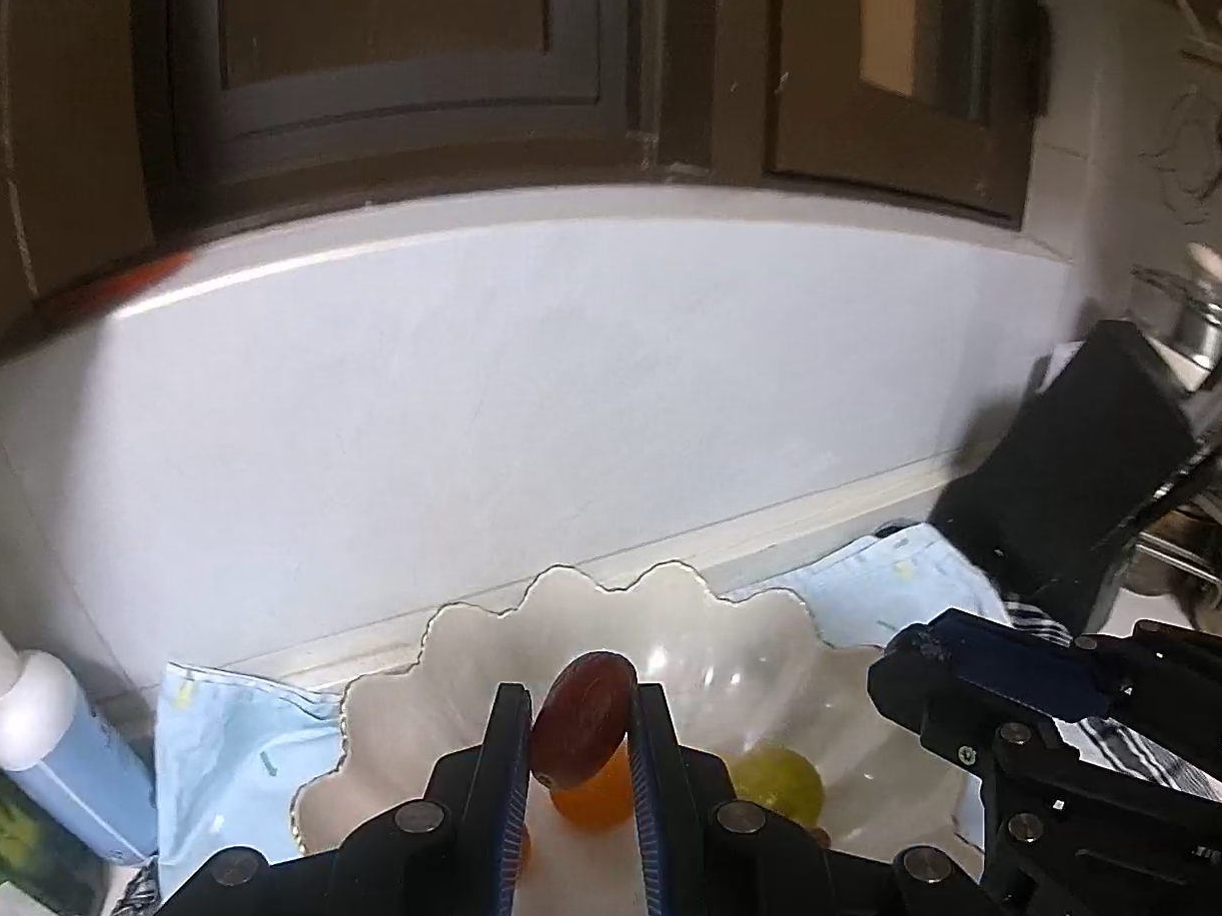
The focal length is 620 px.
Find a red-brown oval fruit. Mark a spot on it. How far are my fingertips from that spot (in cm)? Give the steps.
Where the fingertips would meet: at (576, 705), depth ≈ 13.1 cm
Red-brown oval fruit: at (583, 720), depth ≈ 11.6 cm
Ahead = object depth - fingertip depth = 11.6 - 13.1 = -1.5 cm
Right of the fingertips ≈ 0.1 cm
Down from the fingertips ≈ -0.1 cm
Straight-line distance = √(ahead² + right² + down²) = √((-1.5)² + 0.1² + (-0.1)²) = 1.5 cm
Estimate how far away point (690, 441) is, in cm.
32.8
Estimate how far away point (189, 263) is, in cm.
19.4
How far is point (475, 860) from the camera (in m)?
0.073
